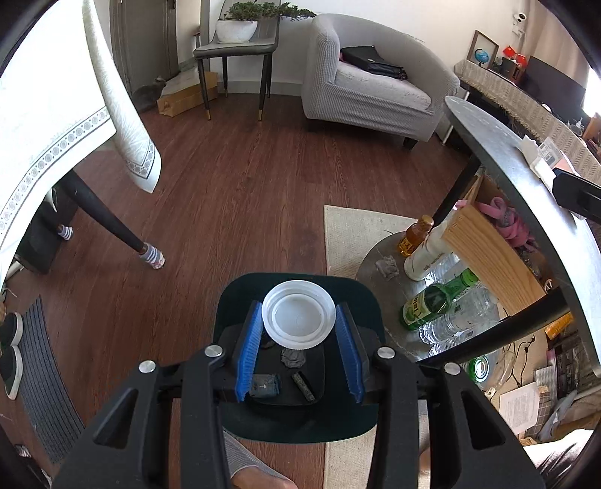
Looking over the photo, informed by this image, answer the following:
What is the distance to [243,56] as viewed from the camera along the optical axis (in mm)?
1093

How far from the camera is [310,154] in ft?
3.121

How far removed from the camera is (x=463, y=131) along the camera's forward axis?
0.481 ft

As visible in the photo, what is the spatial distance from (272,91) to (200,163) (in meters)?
0.898

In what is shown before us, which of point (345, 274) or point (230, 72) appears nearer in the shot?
point (345, 274)

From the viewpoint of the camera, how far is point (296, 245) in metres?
0.684

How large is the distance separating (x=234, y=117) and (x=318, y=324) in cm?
129.6

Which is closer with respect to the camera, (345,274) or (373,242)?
(345,274)

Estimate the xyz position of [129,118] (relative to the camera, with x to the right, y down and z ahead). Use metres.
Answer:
(-0.266, -0.206, 0.245)

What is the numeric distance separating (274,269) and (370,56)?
3.983ft

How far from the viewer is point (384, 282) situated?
495 mm

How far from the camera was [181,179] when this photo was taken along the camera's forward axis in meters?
0.792

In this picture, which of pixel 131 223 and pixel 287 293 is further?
pixel 131 223

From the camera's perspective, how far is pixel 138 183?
341mm

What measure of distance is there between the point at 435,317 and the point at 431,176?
0.922 meters

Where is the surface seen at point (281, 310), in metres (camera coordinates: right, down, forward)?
(-0.009, 0.033, 0.121)

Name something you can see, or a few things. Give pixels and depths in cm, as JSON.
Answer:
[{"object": "wooden box", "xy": [488, 256], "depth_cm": 23.9}, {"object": "black trash bin", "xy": [360, 296], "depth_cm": 32.9}, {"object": "white plastic lid", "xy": [298, 319], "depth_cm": 11.9}]

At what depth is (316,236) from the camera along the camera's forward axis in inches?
27.85
